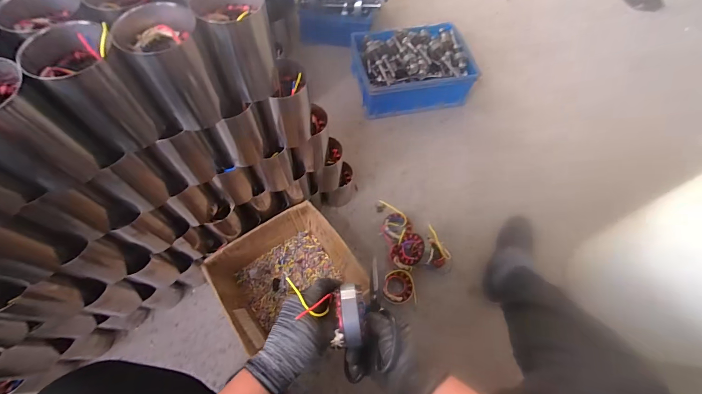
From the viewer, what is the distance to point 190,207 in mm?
623

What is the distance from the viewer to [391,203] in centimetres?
100.0

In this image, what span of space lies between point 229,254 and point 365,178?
486 mm

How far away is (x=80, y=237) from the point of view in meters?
0.518

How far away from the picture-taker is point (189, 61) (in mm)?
389

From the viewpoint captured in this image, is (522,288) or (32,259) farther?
(522,288)

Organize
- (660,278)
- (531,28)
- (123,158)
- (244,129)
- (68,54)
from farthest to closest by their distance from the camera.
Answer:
1. (531,28)
2. (660,278)
3. (244,129)
4. (123,158)
5. (68,54)

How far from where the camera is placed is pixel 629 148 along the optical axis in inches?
40.19

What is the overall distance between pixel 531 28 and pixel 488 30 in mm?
207

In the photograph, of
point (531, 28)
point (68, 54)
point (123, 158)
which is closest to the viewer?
point (68, 54)

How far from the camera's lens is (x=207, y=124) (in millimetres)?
477

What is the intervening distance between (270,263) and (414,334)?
433 mm

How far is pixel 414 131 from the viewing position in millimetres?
1120

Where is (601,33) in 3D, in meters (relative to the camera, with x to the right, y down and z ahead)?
(1.095, -0.714, 1.367)

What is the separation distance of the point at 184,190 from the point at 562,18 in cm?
173.2

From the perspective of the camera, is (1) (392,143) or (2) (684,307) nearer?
(2) (684,307)

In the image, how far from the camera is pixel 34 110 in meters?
0.337

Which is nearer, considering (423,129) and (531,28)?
(423,129)

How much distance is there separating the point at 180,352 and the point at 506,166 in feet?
3.534

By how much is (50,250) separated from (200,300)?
0.398 m

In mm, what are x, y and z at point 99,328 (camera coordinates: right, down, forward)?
(-569, 298, 708)

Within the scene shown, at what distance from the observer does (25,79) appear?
0.320m

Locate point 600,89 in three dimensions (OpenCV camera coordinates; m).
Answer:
(0.969, -0.419, 1.214)
